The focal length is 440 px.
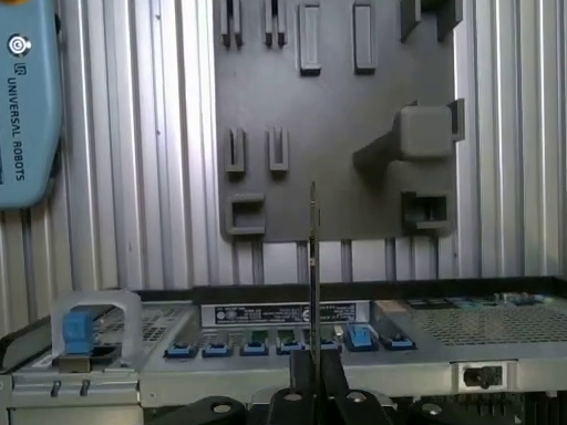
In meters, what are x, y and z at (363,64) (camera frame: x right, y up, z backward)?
(0.067, 0.124, -0.370)

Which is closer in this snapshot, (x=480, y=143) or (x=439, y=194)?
(x=439, y=194)

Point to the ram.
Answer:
[312, 248]

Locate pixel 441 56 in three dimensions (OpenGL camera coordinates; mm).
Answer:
(137, 135, -384)

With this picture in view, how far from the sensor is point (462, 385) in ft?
0.711

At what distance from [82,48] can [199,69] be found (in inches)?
4.01

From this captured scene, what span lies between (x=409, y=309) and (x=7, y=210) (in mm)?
346

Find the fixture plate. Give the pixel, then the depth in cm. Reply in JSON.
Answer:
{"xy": [338, 115], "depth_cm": 37.7}

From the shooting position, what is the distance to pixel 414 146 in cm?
24.1

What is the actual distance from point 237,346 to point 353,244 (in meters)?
0.171

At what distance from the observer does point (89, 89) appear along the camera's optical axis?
1.235 feet

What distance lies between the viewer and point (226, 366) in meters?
0.217

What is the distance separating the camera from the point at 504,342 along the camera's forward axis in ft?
0.804

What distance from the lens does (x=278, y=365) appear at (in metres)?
0.217

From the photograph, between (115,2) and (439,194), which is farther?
(115,2)

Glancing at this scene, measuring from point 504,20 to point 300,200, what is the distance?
244 millimetres

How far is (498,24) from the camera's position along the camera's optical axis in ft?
1.290

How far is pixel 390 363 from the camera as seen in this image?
21.7cm

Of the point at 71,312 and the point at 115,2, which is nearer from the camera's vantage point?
the point at 71,312
